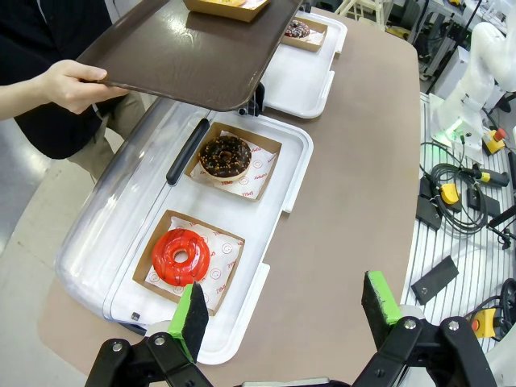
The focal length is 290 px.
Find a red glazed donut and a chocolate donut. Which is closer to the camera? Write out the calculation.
Red glazed donut: pixel (176, 273), depth ≈ 41.9 cm
Chocolate donut: pixel (224, 157), depth ≈ 51.8 cm
Comparison: 41.9 < 51.8
Closer to the camera: red glazed donut
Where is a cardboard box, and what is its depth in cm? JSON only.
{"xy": [164, 225], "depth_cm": 46.4}
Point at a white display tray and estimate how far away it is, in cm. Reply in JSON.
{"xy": [298, 78], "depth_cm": 68.5}
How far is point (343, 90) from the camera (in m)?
0.720
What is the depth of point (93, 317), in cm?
40.3
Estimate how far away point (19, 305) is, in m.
1.020
